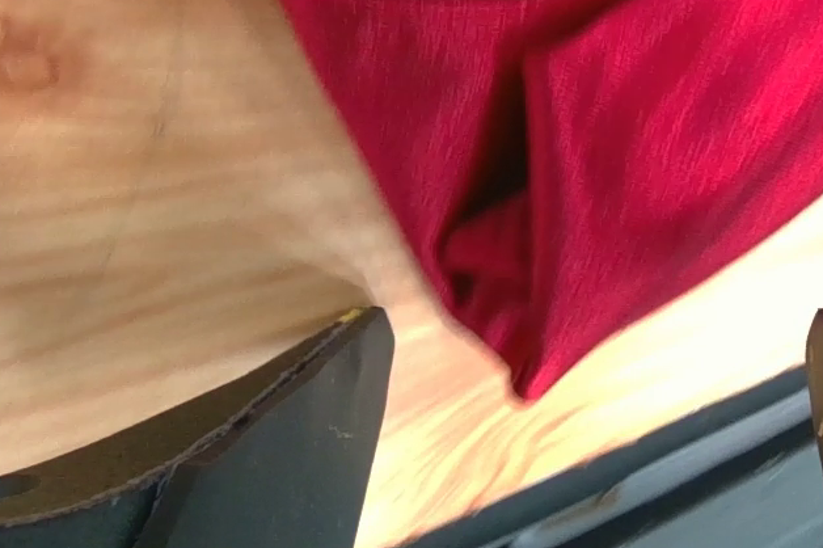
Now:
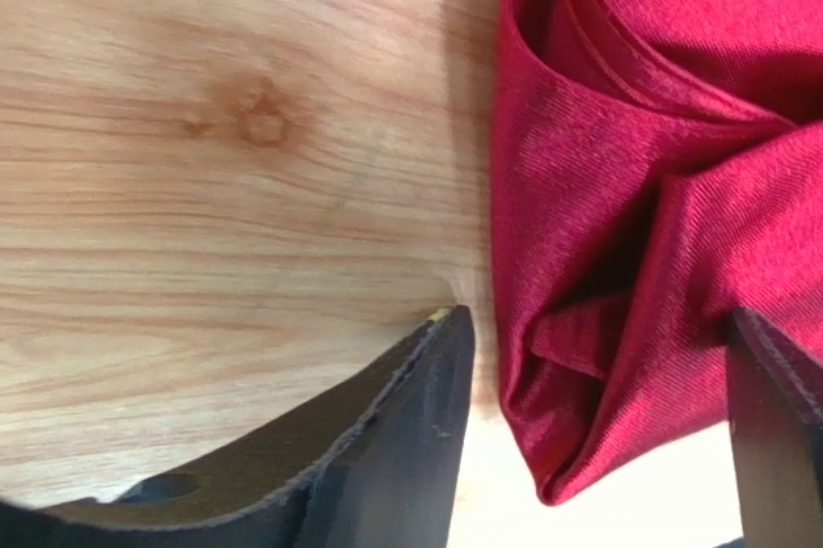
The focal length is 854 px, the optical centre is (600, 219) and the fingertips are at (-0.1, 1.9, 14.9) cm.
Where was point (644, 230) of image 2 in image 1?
[522, 117]
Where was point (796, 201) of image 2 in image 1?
[715, 32]
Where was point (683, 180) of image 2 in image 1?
[544, 55]
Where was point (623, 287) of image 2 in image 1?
[524, 184]
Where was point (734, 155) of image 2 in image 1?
[611, 6]
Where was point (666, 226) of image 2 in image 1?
[539, 109]
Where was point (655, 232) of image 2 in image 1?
[532, 118]
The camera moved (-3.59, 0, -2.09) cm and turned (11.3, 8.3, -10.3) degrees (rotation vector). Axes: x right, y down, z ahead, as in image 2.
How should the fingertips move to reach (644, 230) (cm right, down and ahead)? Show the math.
Same point in image 1: (522, 117)
Lens distortion: small
Corrected for the turn = (522, 117) rotated by (-11.3, -8.3, 10.3) degrees = (401, 261)
Disparity in x = 401 - 644 = -243 px
Pixels from centre = 401 - 600 = -199 px
Depth = (focal length * move right - pixels from centre * move ahead) / disparity = (854 * (-3.59) - (-199) * (-2.09)) / (-243) = (-3065.86 - 415.91) / (-243) = -3481.77 / (-243) = 14.3 cm
Right of the camera = (x - centre x) * depth / focal length = (644 - 600) * 14.3 / 854 = 0.7 cm
Down from the camera = (y - centre y) * depth / focal length = (230 - 219) * 14.3 / 854 = 0.2 cm
From the fingertips = (right, down, depth) - fingertips = (0.7, 0.2, 14.3) - (-0.1, 1.9, 14.9) = (0.8, -1.7, -0.6) cm
Is that point where the fingertips would close? maybe
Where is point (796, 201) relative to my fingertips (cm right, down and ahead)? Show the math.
Same point in image 1: (715, 32)
Lens distortion: small
Corrected for the turn = (715, 32) rotated by (-11.3, -8.3, 10.3) degrees = (605, 216)
Disparity in x = 605 - 796 = -191 px
Pixels from centre = 605 - 600 = 5 px
Depth = (focal length * move right - pixels from centre * move ahead) / disparity = (854 * (-3.59) - 5 * (-2.09)) / (-191) = (-3065.86 - (-10.45)) / (-191) = -3055.41 / (-191) = 16.0 cm
Right of the camera = (x - centre x) * depth / focal length = (796 - 600) * 16.0 / 854 = 3.7 cm
Down from the camera = (y - centre y) * depth / focal length = (201 - 219) * 16.0 / 854 = -0.3 cm
From the fingertips = (right, down, depth) - fingertips = (3.7, -0.3, 16.0) - (-0.1, 1.9, 14.9) = (3.8, -2.2, 1.1) cm
Is that point where the fingertips would close? no
